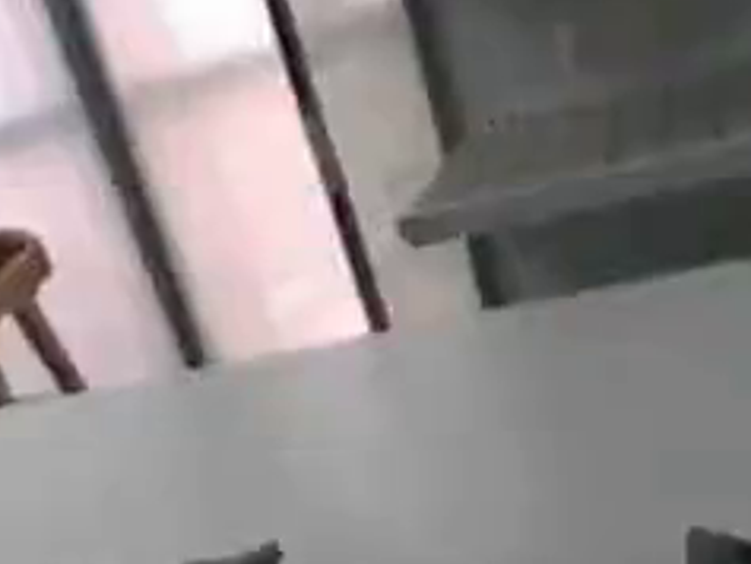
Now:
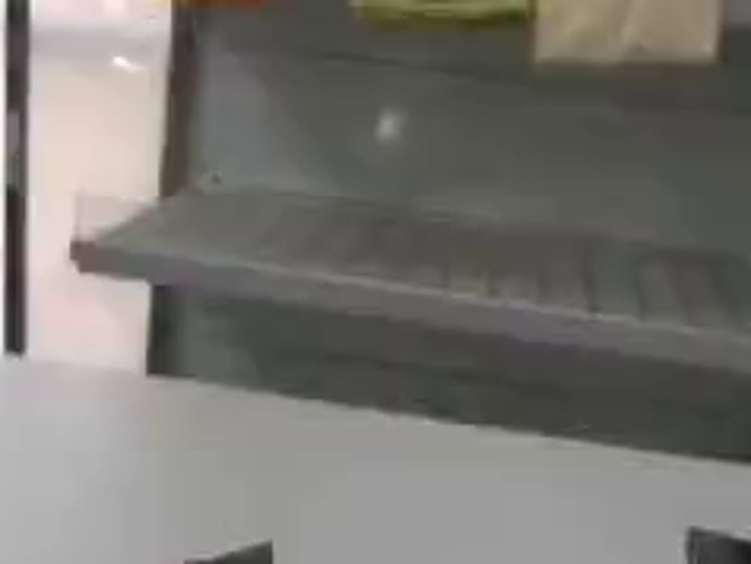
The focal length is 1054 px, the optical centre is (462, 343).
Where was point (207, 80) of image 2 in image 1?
[451, 24]
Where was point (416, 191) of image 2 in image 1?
[699, 49]
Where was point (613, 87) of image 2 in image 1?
out of view
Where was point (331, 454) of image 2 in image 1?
out of view
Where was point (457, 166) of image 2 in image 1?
[734, 4]
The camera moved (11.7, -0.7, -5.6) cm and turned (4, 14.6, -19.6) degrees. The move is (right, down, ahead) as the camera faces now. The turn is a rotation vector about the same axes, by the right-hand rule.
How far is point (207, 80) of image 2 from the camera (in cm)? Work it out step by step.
Match in image 1: (451, 24)
Lens distortion: small
Without the rotation = (451, 24) rotated by (-4, -14.6, 19.6) degrees = (282, 65)
Shift in x = 282 − 207 = 75 px
Pixels from centre = 282 − 462 = -180 px
Depth = (focal length × move right − pixels from centre × move ahead) / shift = (1054 × 11.7 − (-180) × (-5.6)) / 75 = (12331.8 − 1008) / 75 = 11323.8 / 75 = 151.0 cm
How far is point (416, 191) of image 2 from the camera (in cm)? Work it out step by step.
Match in image 1: (699, 49)
Lens distortion: small
Without the rotation = (699, 49) rotated by (-4, -14.6, 19.6) degrees = (498, 181)
Shift in x = 498 − 416 = 82 px
Pixels from centre = 498 − 462 = 36 px
Depth = (focal length × move right − pixels from centre × move ahead) / shift = (1054 × 11.7 − 36 × (-5.6)) / 82 = (12331.8 − (-201.6)) / 82 = 12533.4 / 82 = 152.8 cm
